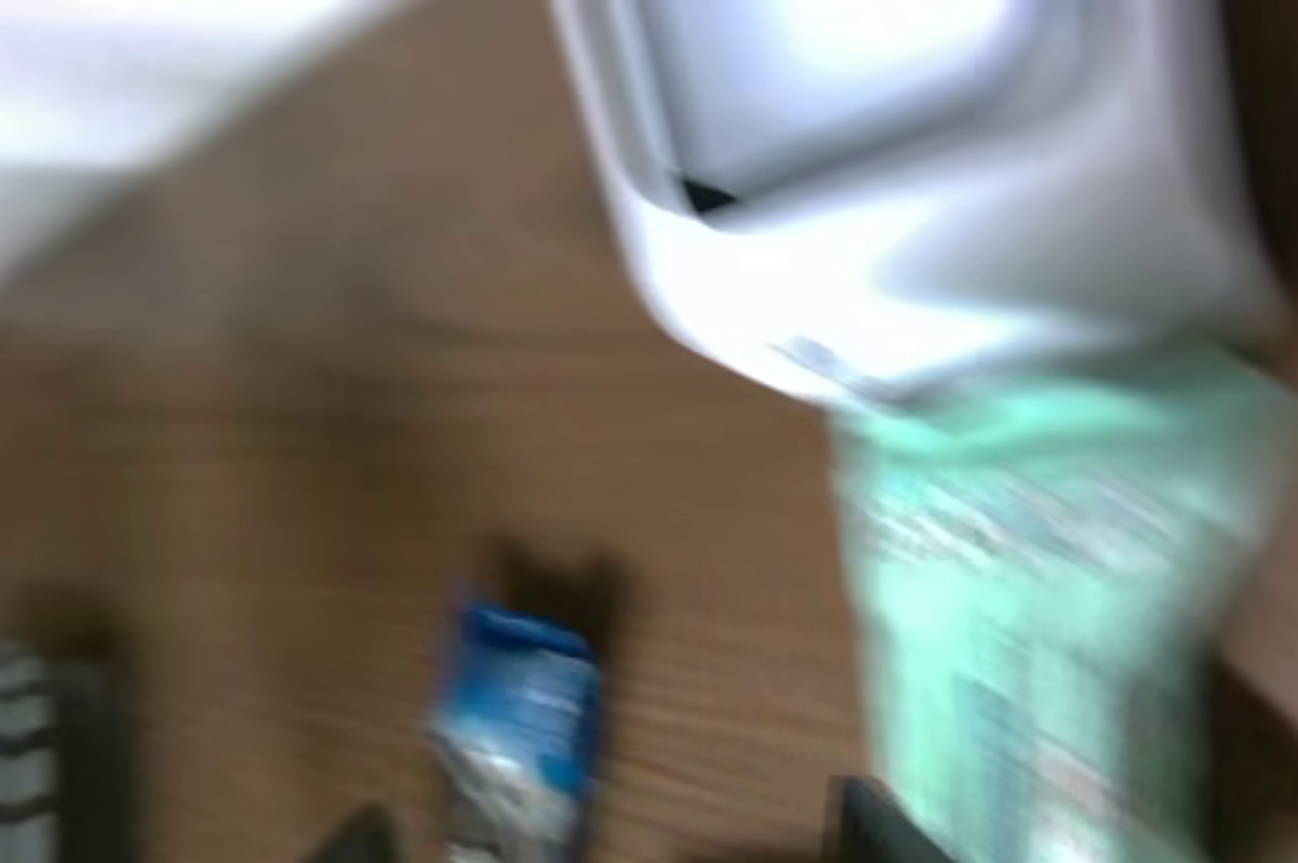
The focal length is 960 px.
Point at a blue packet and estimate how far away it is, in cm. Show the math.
Position in the image: (518, 714)
Opposite edges: (446, 830), (578, 831)
Apparent span = √((578 - 446)² + (831 - 830)²) = 132 px
Real span ≈ 3.6 cm
Depth = focal length · real span / apparent span = 960 · 3.6 / 132 = 26.2 cm
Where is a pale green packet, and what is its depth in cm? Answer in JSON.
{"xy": [1058, 500], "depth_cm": 15.7}
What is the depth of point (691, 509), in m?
0.244
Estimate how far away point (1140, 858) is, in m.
0.155
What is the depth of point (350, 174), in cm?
35.0
